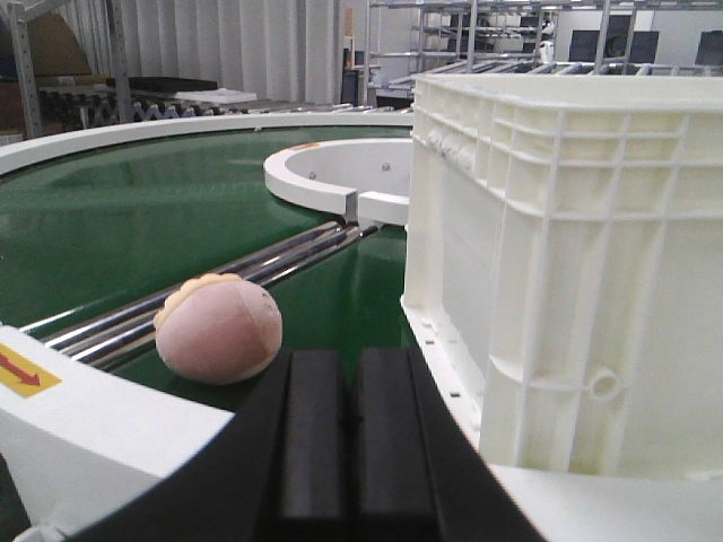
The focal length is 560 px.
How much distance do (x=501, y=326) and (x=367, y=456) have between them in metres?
0.235

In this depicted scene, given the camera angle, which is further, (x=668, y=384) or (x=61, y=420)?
(x=61, y=420)

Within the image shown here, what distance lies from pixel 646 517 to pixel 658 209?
5.70 inches

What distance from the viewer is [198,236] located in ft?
2.486

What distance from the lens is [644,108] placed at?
0.780 ft

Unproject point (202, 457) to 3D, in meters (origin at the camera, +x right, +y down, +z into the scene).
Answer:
(-0.020, 0.030, 0.080)

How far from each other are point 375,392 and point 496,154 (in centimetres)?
23.3

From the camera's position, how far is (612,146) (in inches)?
9.67

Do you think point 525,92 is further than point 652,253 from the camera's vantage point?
Yes

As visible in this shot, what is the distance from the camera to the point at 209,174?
1117mm

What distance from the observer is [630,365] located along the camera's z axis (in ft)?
0.921

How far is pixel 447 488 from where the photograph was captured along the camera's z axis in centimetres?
7.4

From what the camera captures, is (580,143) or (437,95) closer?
(580,143)

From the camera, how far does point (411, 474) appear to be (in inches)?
3.11

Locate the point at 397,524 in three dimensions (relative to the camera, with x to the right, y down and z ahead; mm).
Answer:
(7, 36, 72)

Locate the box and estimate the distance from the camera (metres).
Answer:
[564,259], 0.270 metres

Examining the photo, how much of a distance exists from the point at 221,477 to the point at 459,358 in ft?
1.277

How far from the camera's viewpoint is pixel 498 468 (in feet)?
0.976
